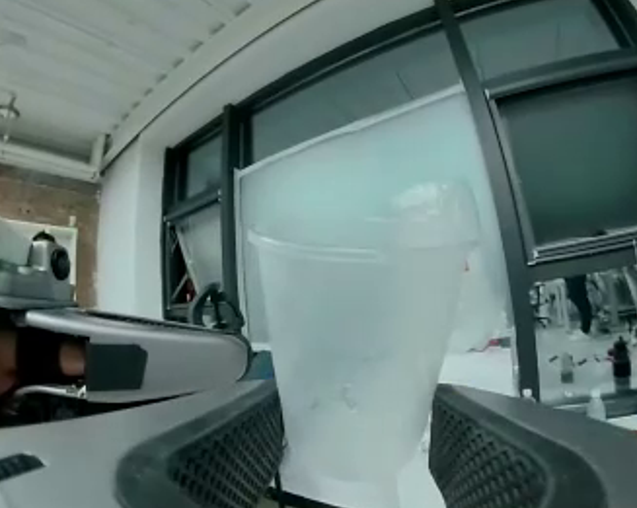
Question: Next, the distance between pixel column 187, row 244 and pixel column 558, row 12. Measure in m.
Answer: ~3.17 m

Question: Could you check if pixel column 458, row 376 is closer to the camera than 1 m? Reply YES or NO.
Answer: YES

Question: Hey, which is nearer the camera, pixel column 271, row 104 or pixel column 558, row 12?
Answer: Pixel column 558, row 12

